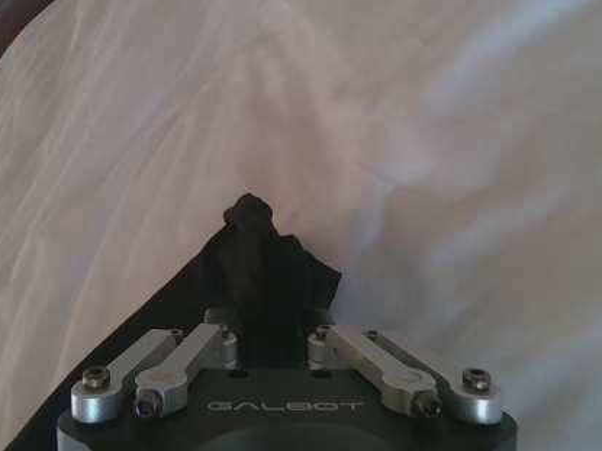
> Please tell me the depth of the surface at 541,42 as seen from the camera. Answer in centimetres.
24.0 cm
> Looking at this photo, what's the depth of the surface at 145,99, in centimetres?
50.2 cm
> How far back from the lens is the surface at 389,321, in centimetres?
22.3 cm
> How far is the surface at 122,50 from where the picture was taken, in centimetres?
60.9 cm
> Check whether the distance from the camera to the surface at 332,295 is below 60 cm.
Yes
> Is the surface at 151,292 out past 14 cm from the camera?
Yes
